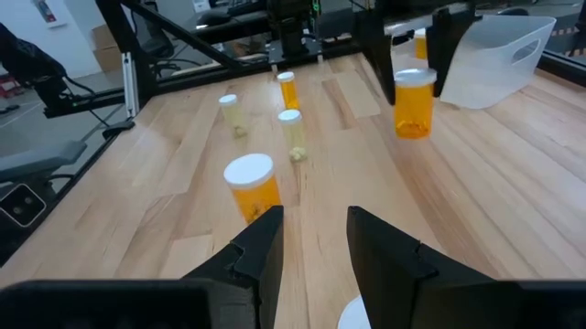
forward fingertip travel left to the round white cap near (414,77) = 21 cm
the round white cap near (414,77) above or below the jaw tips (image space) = above
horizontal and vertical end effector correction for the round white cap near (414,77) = 11 cm to the right, then 3 cm up
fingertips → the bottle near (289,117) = 24 cm
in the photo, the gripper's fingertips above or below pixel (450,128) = below
